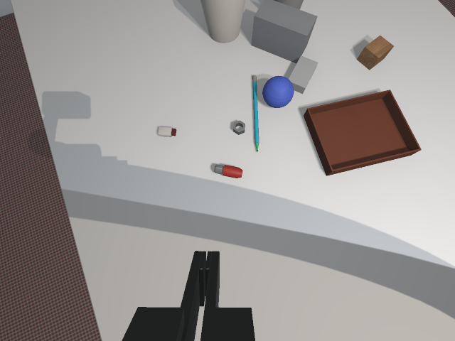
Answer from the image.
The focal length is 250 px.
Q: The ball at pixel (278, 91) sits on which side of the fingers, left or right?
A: Right!
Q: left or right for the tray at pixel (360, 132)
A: Right, judging by the image.
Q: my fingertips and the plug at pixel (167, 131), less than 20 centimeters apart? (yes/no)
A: No.
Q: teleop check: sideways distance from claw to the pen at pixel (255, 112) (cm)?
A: Maybe 5.5 centimeters right.
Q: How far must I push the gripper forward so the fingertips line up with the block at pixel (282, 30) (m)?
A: 0.347 meters or so.
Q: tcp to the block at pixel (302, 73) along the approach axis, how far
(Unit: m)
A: It's 0.353 meters.
